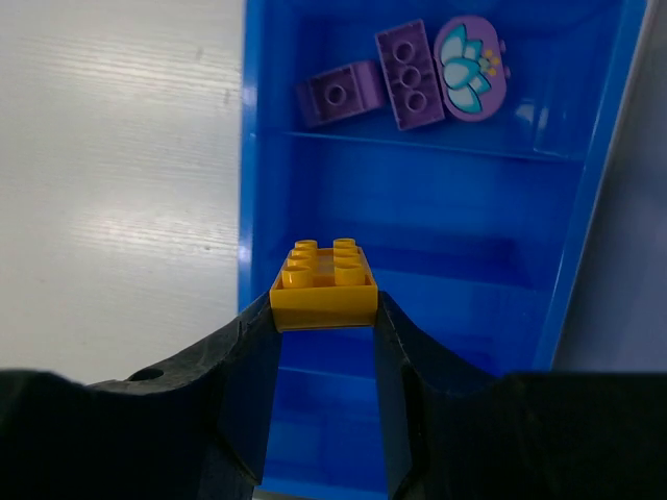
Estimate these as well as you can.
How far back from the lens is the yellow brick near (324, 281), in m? 0.142 m
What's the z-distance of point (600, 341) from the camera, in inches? 13.1 in
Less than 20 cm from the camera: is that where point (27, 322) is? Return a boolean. False
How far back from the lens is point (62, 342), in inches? 15.1 in
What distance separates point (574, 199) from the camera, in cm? 22.3 cm
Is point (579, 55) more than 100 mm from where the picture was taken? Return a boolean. True
